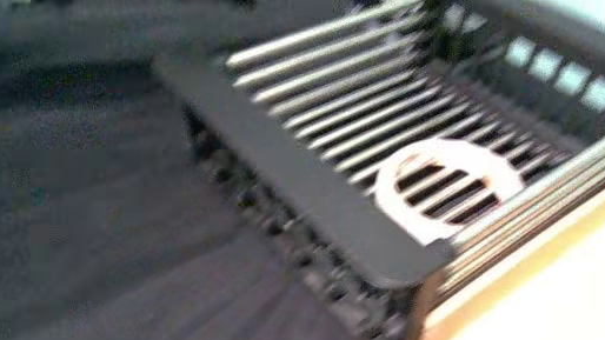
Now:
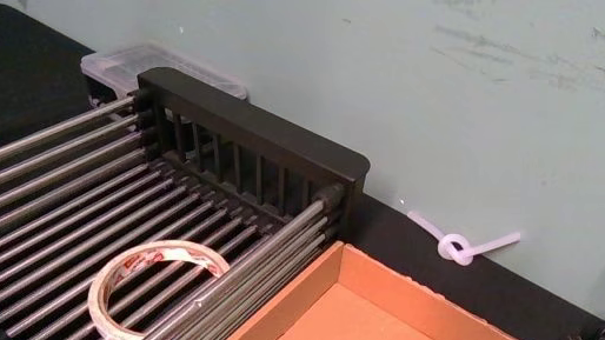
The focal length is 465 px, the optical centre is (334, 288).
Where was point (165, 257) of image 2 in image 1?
[437, 161]
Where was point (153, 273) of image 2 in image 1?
[426, 174]
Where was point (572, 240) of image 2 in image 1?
out of view
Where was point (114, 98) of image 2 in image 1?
[382, 3]
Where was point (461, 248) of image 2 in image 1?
out of view
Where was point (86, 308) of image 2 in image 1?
[369, 194]
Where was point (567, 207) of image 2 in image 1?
out of view
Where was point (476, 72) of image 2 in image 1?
out of view
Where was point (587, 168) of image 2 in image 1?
out of view
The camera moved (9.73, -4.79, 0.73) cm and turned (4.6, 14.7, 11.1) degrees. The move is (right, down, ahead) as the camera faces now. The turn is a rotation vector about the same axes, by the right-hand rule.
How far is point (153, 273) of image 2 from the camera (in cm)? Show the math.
Same point in image 1: (426, 174)
Lens distortion: small
Without the rotation = (426, 174) rotated by (-4.6, -14.7, -11.1) degrees = (286, 210)
Disparity in x = 286 - 153 = 133 px
Pixels from centre = 286 - 334 = -48 px
Depth = (focal length * move right - pixels from centre * move ahead) / disparity = (465 * 9.73 - (-48) * 0.73) / 133 = (4524.45 - (-35.04)) / 133 = 4559.49 / 133 = 34.3 cm
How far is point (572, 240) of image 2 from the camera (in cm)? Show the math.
Same point in image 1: out of view, so can't triangulate
Estimated depth ~ 33.9 cm
